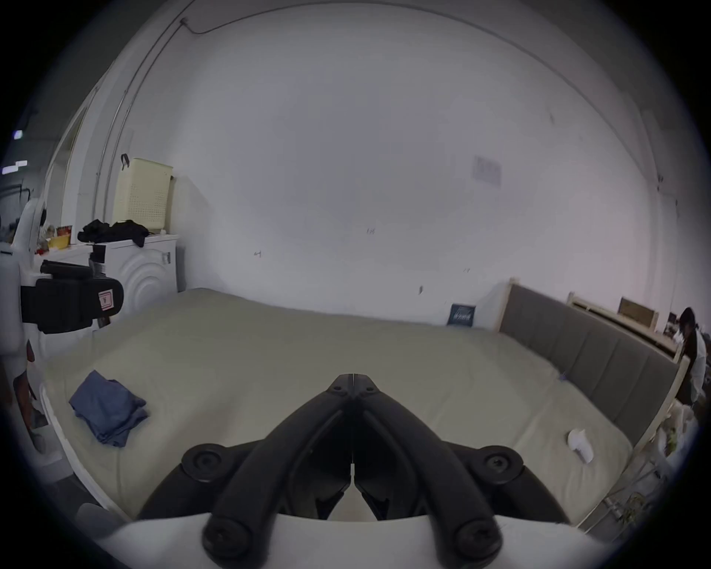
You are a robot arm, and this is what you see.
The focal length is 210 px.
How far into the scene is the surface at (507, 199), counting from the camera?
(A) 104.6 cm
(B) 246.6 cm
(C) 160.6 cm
A
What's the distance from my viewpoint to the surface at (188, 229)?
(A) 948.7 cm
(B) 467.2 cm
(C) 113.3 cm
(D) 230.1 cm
C
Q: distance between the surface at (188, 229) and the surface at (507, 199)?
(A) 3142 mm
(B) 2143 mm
B
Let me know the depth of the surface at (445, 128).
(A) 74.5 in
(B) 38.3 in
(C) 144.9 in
B
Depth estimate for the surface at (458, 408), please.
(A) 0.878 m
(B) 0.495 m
B
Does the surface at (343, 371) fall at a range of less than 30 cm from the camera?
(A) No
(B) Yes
A
